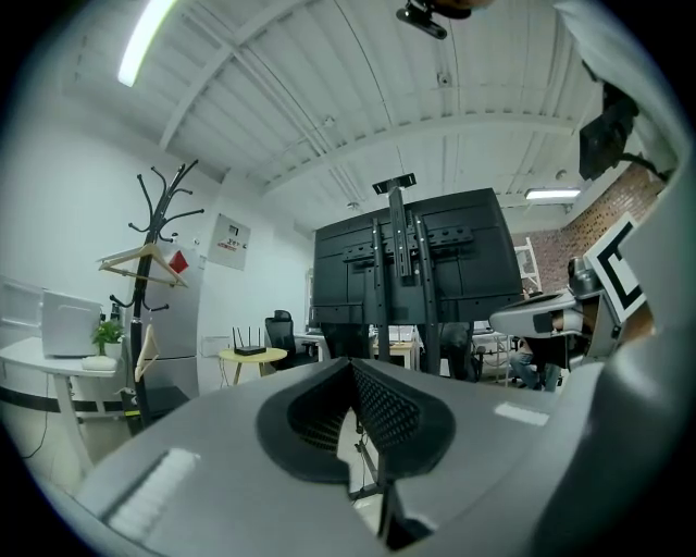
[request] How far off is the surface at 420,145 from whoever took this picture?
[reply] 1.51 metres
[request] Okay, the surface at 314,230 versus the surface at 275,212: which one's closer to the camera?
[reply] the surface at 275,212
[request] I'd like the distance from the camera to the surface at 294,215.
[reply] 2.92 metres
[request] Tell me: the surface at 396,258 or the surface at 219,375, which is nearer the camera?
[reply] the surface at 396,258
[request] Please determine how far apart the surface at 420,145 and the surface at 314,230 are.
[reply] 2.56 metres
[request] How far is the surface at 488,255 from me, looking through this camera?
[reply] 0.62 metres
